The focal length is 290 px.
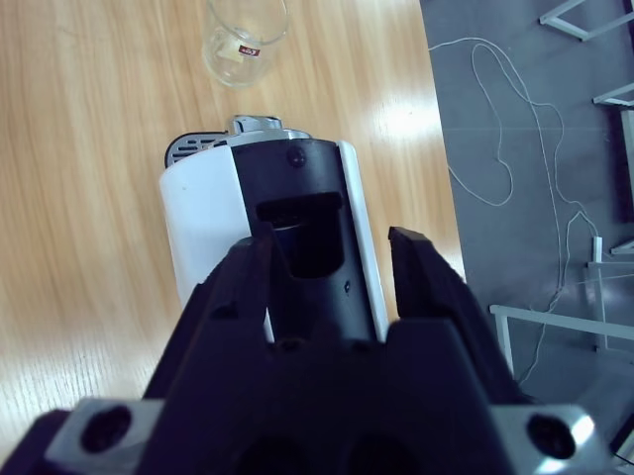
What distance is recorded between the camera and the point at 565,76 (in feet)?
7.10

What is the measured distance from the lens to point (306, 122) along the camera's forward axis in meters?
0.36

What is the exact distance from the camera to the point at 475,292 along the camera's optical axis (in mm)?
1640

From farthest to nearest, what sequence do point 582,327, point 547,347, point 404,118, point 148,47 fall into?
point 547,347, point 582,327, point 404,118, point 148,47

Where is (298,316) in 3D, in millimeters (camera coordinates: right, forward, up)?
(-11, 125, -27)

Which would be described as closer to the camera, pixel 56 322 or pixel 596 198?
pixel 56 322

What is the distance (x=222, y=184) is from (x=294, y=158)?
32mm

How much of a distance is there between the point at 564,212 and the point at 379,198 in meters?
2.35

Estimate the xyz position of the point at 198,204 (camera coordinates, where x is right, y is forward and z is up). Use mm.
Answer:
(-50, 117, 19)

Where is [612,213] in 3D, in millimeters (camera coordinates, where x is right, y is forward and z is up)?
(2468, 2470, 331)

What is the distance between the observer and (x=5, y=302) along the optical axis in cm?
23.5

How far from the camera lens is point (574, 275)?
7.060ft

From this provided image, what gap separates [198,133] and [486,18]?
224.7 centimetres

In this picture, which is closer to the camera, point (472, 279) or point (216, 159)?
point (216, 159)

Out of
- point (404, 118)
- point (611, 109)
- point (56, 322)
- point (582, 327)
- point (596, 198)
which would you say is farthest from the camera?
point (611, 109)

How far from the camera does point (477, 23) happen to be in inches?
67.18

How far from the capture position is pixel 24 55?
0.788 feet

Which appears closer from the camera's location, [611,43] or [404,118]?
[404,118]

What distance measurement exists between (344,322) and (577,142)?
2961 millimetres

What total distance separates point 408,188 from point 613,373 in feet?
10.84

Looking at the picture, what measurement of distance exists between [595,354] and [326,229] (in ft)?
10.34

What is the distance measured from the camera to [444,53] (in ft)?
5.16

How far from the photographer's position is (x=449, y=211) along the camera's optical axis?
1.569ft
